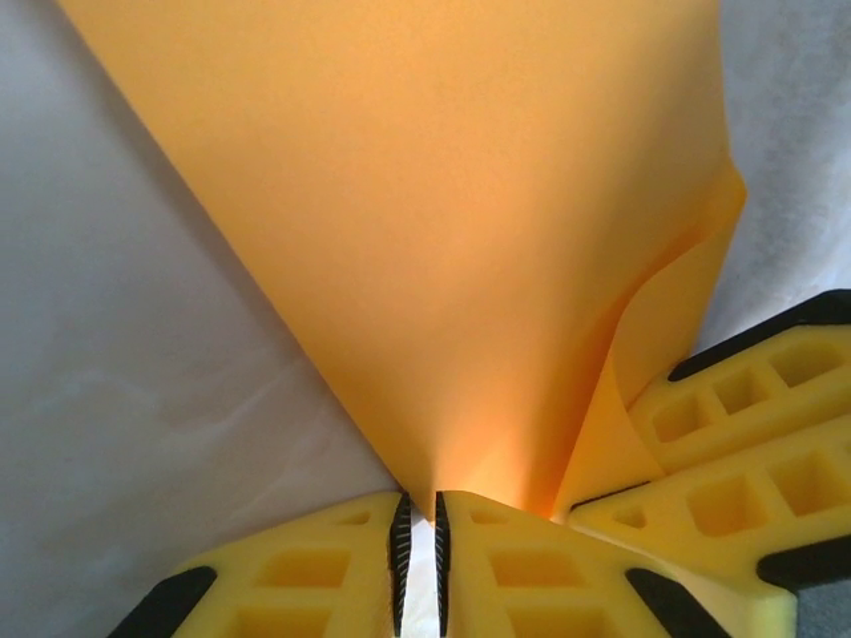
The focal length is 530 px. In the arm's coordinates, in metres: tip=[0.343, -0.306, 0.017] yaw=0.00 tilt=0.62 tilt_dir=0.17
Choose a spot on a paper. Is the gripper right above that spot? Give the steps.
Paper: at (452, 239)
Going straight down, the gripper lands at: (416, 509)
Error right in the image ≈ 0.006 m
Error up in the image ≈ 0.049 m
Image right, in the arm's axes = (cos(yaw), sin(yaw)) = (cos(0.00), sin(0.00)) = (1.000, 0.000)
Image up, in the arm's axes = (-sin(yaw), cos(yaw)) = (0.000, 1.000)
Move = error right × image right + error up × image up = 0.006 × (1.000, 0.000) + 0.049 × (0.000, 1.000) = (0.006, 0.049) m
Goal = tip + move = (0.343, -0.306) + (0.006, 0.049) = (0.349, -0.257) m
Length of the move = √(0.006² + 0.049²) = 0.049 m
Lined up (within 0.02 m)? 0.049 ≥ 0.02, so no
